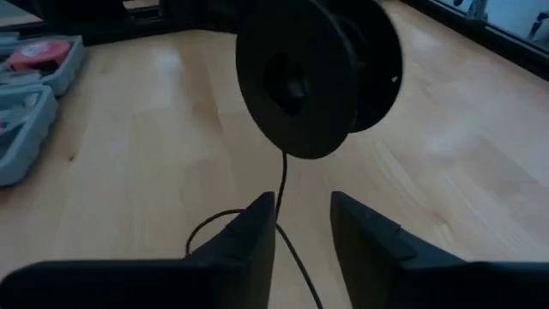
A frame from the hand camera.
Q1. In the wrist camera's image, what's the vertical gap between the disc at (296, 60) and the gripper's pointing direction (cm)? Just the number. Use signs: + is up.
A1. 5.2

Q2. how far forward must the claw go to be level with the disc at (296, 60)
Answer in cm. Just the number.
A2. 1.6

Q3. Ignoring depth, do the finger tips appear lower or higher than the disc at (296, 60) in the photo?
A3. lower

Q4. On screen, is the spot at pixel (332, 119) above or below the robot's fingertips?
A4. above

